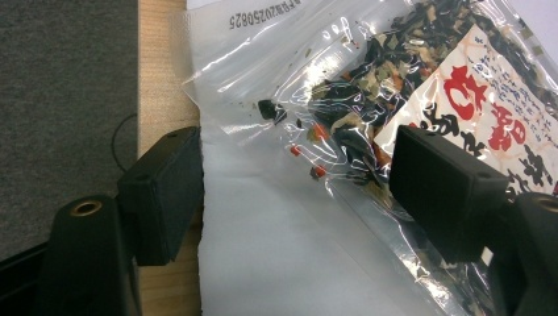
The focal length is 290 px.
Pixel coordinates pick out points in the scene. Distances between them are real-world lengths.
The segment joining pixel (246,275) and pixel (471,141) has a length of 4in.
The segment joining pixel (71,274) and pixel (183,55) has a length of 4in.
Comparing pixel (71,274) with pixel (299,112), the nearer to the camera is pixel (71,274).
Measured in 3D, the distance from pixel (299,112) to pixel (429,188) is 2in.
Measured from the camera, the closer of pixel (471,141) and pixel (246,275) is pixel (246,275).
From the camera's viewpoint, the closer of pixel (183,55) and pixel (429,188) is pixel (429,188).
The depth at pixel (316,250) is 4in.
